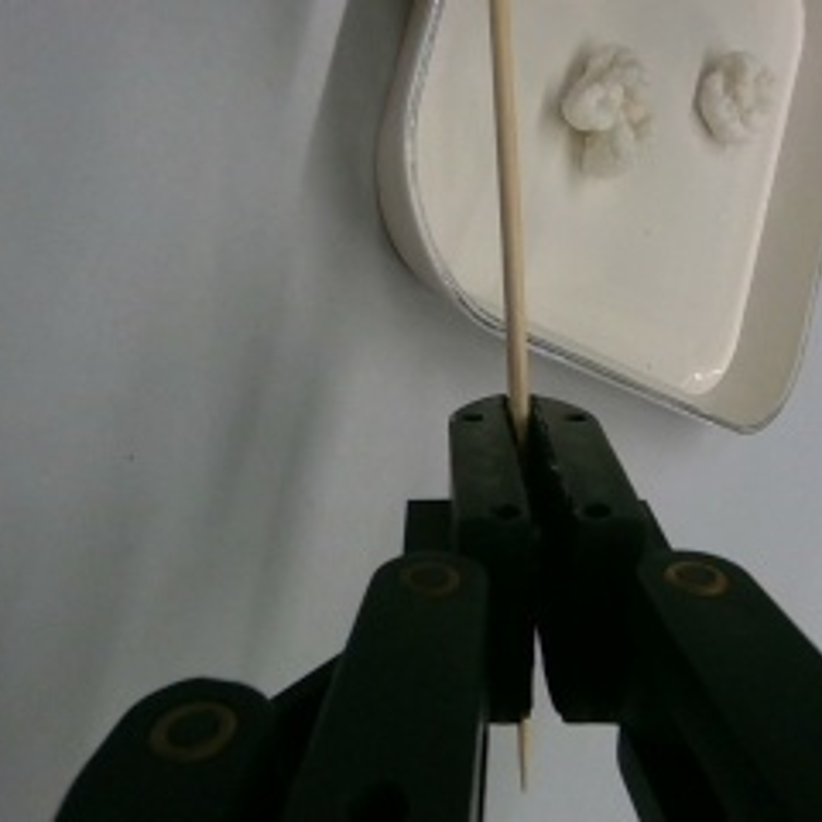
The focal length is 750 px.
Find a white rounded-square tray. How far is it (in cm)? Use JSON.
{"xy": [676, 248], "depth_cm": 19.4}
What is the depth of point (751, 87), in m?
0.190
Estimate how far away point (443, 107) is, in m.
0.140
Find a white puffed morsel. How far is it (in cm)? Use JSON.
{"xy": [604, 107], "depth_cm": 15.2}
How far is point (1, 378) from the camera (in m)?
0.098
